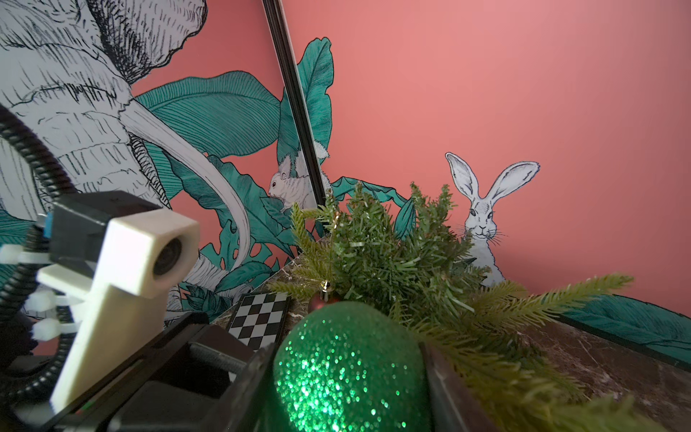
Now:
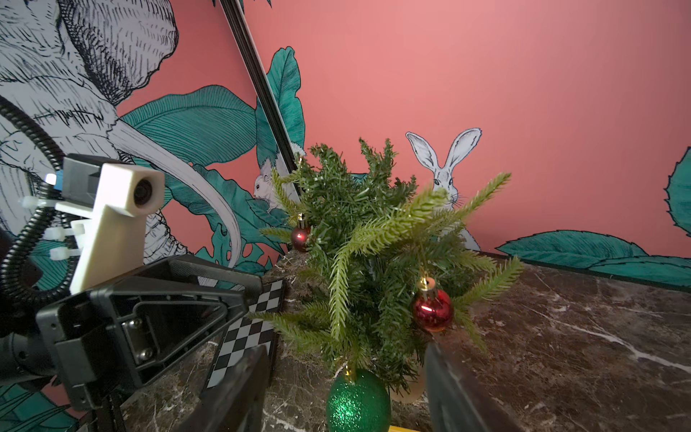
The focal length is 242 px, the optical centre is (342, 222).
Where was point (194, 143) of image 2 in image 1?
[212, 132]
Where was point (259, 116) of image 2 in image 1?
[284, 109]
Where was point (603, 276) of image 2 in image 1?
[666, 361]
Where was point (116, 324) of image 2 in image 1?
moved
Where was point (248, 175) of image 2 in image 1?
[265, 171]
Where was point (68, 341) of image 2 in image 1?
moved
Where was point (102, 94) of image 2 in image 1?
[118, 70]
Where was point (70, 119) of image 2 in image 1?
[80, 94]
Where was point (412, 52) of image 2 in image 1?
[470, 62]
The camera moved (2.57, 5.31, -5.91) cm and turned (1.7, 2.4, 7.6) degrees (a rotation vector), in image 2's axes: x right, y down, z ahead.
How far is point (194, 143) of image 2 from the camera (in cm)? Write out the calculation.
Same point in image 1: (212, 132)
Lens distortion: small
With the camera's turn undone = (212, 132) rotated by (-1.7, -2.4, -7.6) degrees = (189, 157)
Disparity in y = 157 - 143 = 14 px
Pixels from centre = 157 - 222 = -65 px
Depth = (focal length * move down - pixels from centre * move ahead) / disparity = (242 * 5.31 - (-65) * (-5.91)) / 14 = (1285.02 - 384.15) / 14 = 900.87 / 14 = 64.3 cm
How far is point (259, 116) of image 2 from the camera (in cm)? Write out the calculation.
Same point in image 1: (284, 109)
Lens distortion: small, but non-square pixels can throw off triangulation
Estimated depth ~ 77.2 cm
